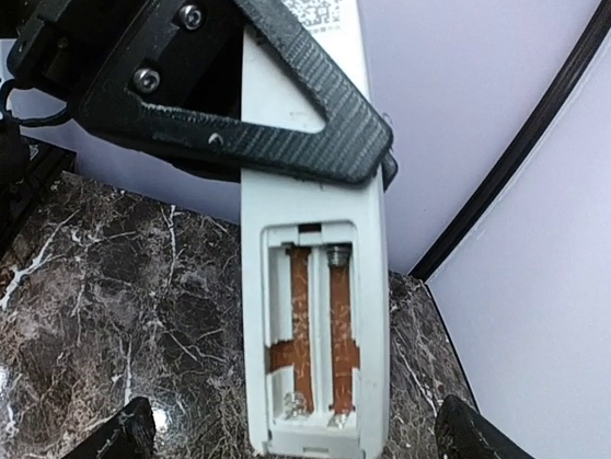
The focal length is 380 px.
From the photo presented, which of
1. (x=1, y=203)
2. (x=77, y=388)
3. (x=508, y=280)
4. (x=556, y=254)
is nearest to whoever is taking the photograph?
(x=77, y=388)

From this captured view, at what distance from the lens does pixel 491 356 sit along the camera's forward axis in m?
0.566

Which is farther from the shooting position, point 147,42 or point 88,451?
point 147,42

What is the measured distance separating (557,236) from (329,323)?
1.930ft

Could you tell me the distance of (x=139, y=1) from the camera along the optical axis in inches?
3.38

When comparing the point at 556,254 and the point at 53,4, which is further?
the point at 556,254

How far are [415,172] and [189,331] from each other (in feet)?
1.513

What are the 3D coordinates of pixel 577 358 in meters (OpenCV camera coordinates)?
(0.393, 0.184, 0.421)

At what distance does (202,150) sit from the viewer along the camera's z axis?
90 mm

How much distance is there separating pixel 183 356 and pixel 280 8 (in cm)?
37.7

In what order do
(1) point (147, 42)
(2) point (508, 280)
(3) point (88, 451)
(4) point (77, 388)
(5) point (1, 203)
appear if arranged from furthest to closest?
(2) point (508, 280)
(5) point (1, 203)
(4) point (77, 388)
(1) point (147, 42)
(3) point (88, 451)

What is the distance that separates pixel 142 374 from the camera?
340 millimetres

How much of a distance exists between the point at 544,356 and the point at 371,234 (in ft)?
1.825

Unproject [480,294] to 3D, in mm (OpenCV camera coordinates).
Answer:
(323, 119, 637)

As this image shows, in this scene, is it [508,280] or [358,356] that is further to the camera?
[508,280]

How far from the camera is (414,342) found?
1.911ft

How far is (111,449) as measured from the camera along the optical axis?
0.065 metres

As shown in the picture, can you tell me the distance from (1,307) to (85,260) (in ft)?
0.412

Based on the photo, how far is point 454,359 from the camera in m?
0.596

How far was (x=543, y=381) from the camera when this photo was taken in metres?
0.457

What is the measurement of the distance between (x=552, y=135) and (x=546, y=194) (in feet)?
0.377

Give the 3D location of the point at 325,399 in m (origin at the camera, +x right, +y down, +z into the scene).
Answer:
(0.005, 0.043, 0.089)

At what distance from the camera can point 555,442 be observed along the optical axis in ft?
1.299
